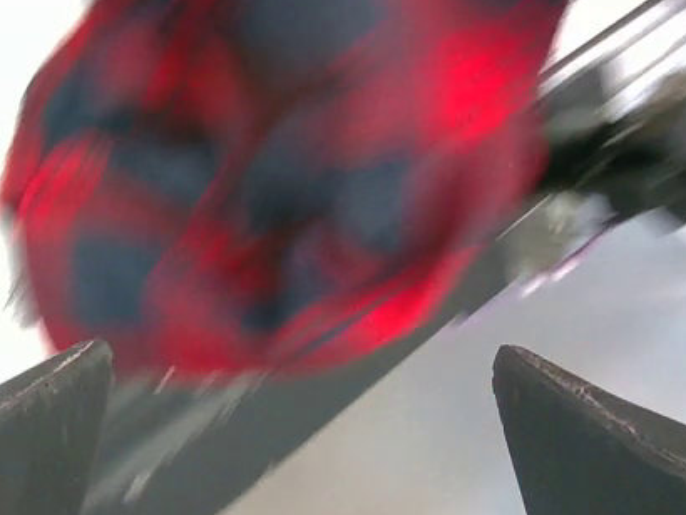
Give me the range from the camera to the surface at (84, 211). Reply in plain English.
It's 0.288 m away.
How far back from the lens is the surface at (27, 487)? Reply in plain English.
Maybe 0.103 m.
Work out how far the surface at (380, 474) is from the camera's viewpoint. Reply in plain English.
Roughly 0.465 m.
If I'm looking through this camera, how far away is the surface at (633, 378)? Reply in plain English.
The camera is 0.662 m from the surface at (633, 378).
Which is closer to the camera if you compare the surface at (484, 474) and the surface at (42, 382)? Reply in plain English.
It's the surface at (42, 382).
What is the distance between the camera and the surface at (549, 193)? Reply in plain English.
Estimated at 0.494 m.
